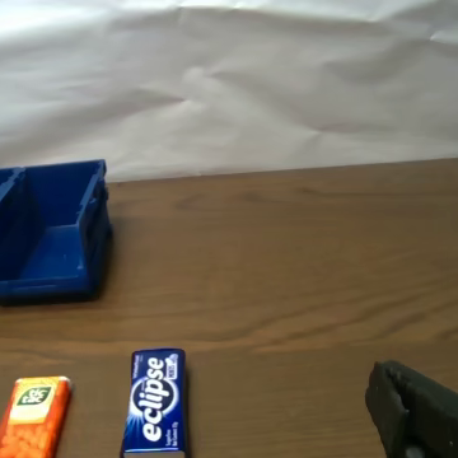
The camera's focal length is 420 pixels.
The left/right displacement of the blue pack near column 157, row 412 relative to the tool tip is 0.6 in left.
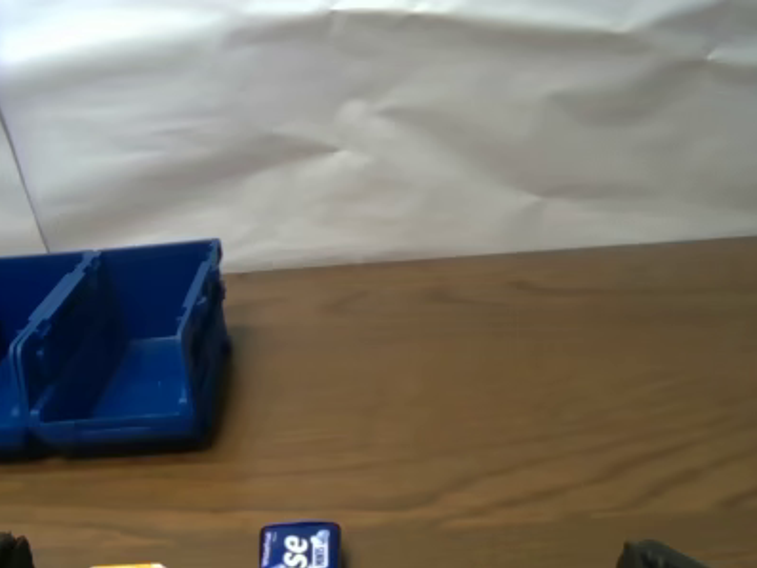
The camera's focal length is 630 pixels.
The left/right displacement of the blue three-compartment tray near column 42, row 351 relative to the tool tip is 6.9 in left.
